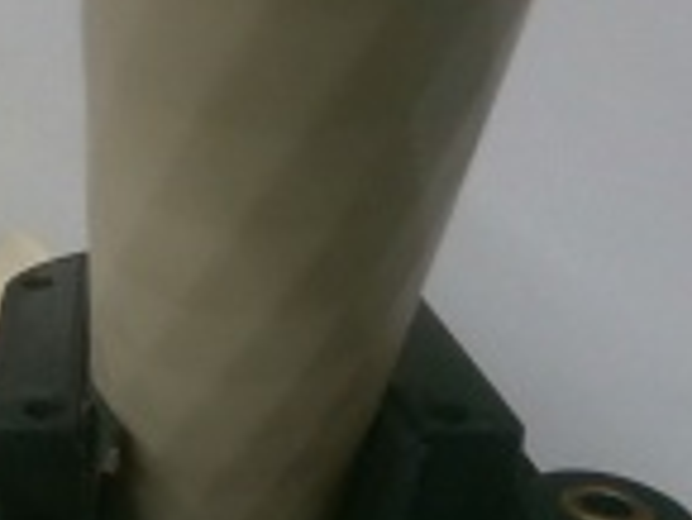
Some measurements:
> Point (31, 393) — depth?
8 cm
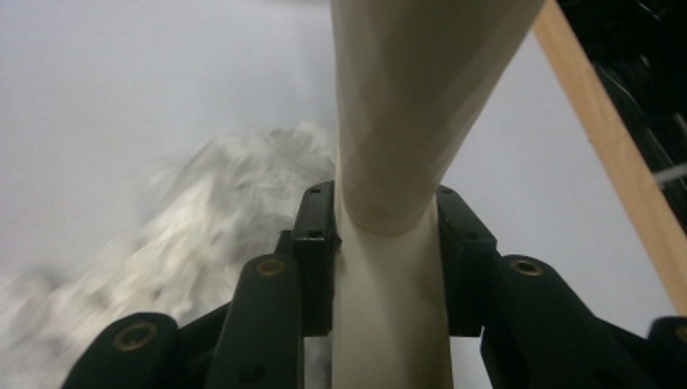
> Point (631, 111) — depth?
146 cm
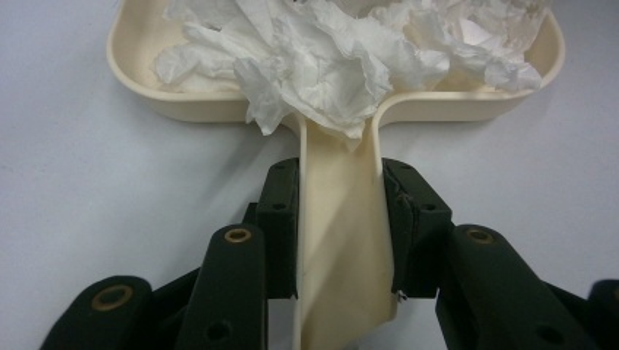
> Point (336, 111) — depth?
9 cm
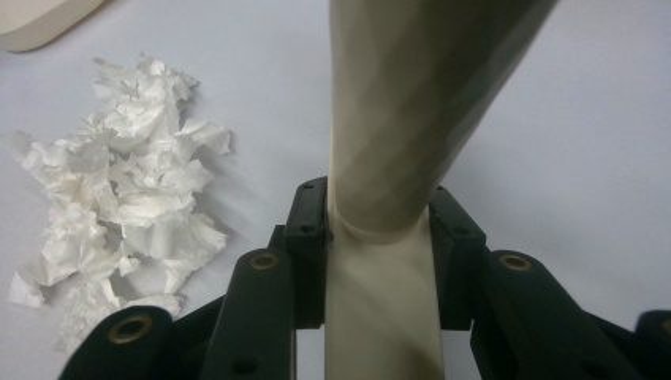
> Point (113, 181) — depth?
17 cm
